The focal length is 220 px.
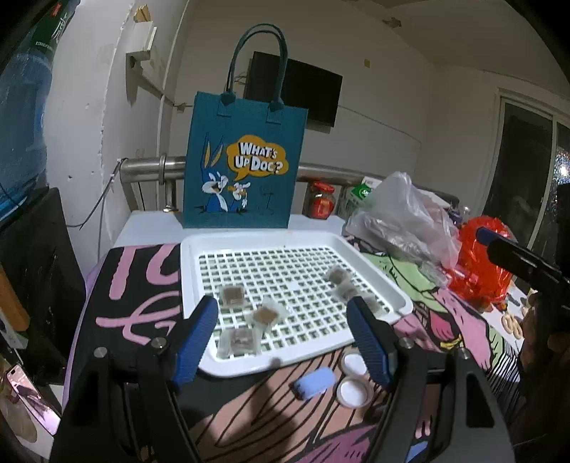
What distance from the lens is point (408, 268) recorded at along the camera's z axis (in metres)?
0.452

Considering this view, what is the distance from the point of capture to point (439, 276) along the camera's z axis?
0.397 metres

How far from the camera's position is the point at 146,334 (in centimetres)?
20.4

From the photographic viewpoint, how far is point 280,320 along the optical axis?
0.837ft

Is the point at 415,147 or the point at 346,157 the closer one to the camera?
the point at 346,157

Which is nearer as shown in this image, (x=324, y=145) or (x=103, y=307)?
(x=103, y=307)

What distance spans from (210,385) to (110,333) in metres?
0.138

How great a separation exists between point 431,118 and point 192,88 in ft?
8.646

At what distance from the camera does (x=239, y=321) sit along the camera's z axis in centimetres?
25.0

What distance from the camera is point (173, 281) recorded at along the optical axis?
29.6cm

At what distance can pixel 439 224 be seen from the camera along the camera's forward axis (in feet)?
1.434

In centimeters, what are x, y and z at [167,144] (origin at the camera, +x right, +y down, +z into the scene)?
(-76.3, -64.3, 121.5)

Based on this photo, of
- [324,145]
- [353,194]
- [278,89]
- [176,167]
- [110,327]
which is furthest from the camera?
[324,145]

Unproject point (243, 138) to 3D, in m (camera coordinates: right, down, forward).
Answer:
(-0.084, -0.220, 0.431)

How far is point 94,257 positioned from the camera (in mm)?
355

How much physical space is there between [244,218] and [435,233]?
47.2cm

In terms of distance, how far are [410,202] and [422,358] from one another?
474mm

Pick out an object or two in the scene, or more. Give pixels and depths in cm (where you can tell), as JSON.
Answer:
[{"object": "clear bag", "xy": [403, 217]}, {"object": "cartoon-printed worktop", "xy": [143, 285], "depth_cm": 27.0}, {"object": "blue tote", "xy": [246, 167], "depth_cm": 46.3}, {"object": "white tray", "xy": [361, 266], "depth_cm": 38.8}]
